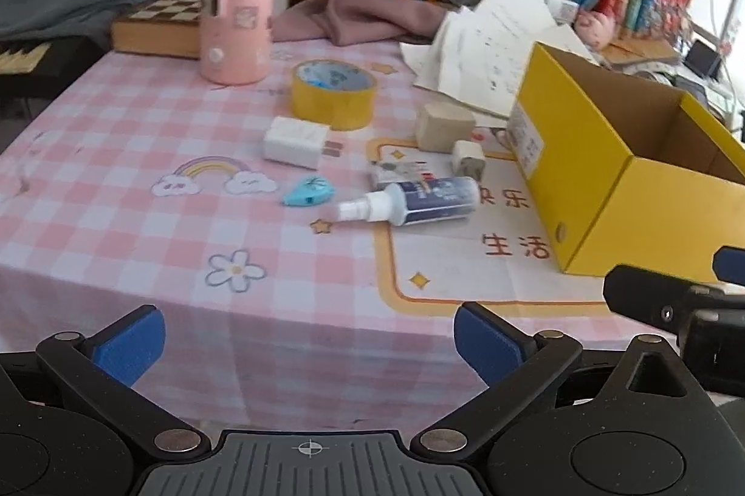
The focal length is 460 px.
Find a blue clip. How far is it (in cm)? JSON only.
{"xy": [308, 193], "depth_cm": 36.2}
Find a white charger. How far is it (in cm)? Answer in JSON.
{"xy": [296, 142], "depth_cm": 39.0}
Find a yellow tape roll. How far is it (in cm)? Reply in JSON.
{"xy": [333, 94], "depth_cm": 43.5}
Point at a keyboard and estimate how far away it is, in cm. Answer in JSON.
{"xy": [7, 59], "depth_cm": 52.4}
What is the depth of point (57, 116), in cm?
43.8
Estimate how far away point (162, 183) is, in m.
0.369
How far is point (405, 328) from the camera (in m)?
0.282
